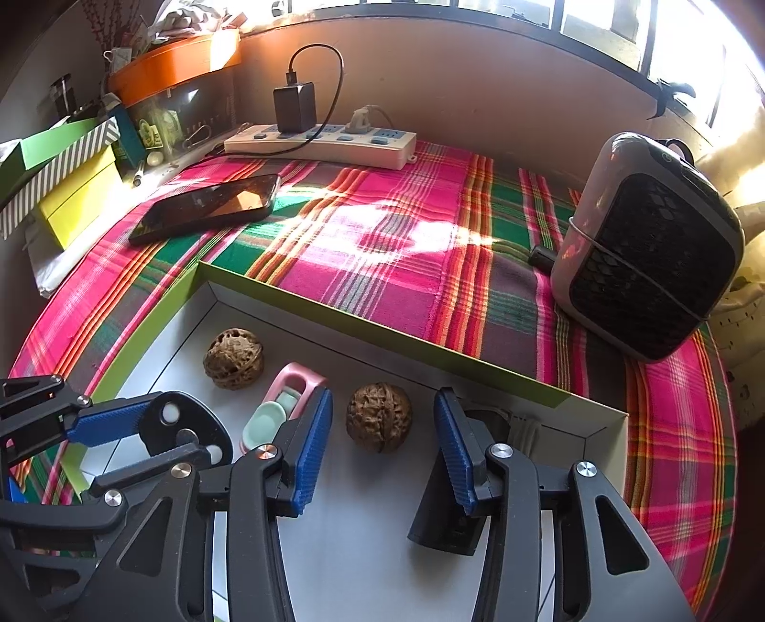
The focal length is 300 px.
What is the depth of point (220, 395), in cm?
13.3
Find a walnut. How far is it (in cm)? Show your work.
Location: (378, 419)
Endpoints: (346, 417), (411, 417)
Apparent span = 411 - 346 = 65 px
Real span ≈ 2.6 cm
Distance from the camera = focal length · real span / apparent span = 300 · 2.6 / 65 = 12.0 cm
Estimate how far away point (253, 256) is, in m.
0.196
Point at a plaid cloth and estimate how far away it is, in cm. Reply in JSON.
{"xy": [420, 249], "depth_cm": 20.3}
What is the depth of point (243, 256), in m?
0.195
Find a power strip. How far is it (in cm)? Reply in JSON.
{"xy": [381, 148], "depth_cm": 26.9}
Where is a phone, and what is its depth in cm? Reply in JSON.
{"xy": [229, 204], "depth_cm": 22.3}
